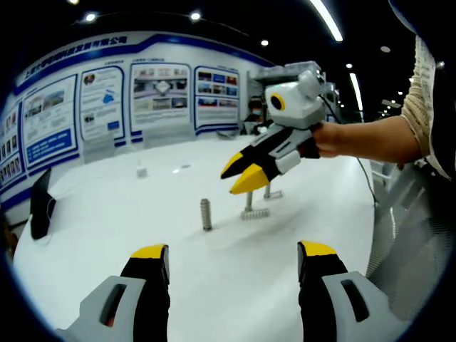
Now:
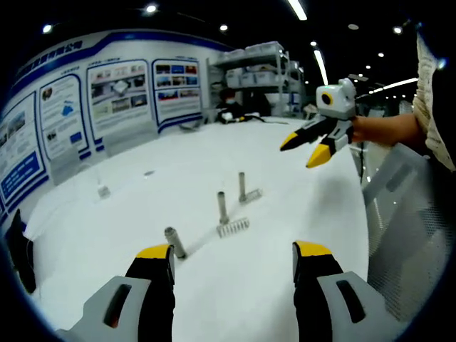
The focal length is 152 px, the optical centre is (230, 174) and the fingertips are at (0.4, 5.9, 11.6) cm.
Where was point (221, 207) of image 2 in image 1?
[247, 199]
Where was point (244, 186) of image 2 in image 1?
[269, 186]
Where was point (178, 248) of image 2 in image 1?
[207, 220]
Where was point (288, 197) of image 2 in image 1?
[305, 200]
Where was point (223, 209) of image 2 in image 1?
[249, 200]
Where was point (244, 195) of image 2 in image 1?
[269, 193]
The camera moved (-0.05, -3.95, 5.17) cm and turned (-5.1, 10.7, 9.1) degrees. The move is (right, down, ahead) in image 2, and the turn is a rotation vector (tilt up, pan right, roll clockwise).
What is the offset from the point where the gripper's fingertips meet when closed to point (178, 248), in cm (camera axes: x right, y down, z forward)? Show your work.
In image 1: (207, 220)
Lens distortion: too large to triangulate
Depth ≈ 17.2 cm
Right of the camera ≈ -6.7 cm
Down from the camera ≈ 9.6 cm
From the fingertips = (right, down, depth) - fingertips = (-6.7, 9.6, 17.2) - (0.4, 5.9, 11.6) = (-7.1, 3.7, 5.6) cm
Between the fingers? no
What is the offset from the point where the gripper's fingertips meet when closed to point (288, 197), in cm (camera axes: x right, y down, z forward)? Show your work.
In image 1: (305, 200)
Lens distortion: small
With the camera's turn undone = (305, 200) rotated by (5.1, -10.7, -9.1) degrees = (274, 176)
Shift in y = 176 - 197 = -21 px
Pixels from centre = 176 - 174 = 2 px
Depth = (focal length × move down - pixels from centre × move ahead) / shift = (152 × (-3.95) - 2 × 5.17) / (-21) = (-600.4 - 10.34) / (-21) = -610.74 / (-21) = 29.1 cm
Right of the camera ≈ 11.8 cm
Down from the camera ≈ 4.7 cm
From the fingertips = (right, down, depth) - fingertips = (11.8, 4.7, 29.1) - (0.4, 5.9, 11.6) = (11.4, -1.2, 17.5) cm
Between the fingers? no
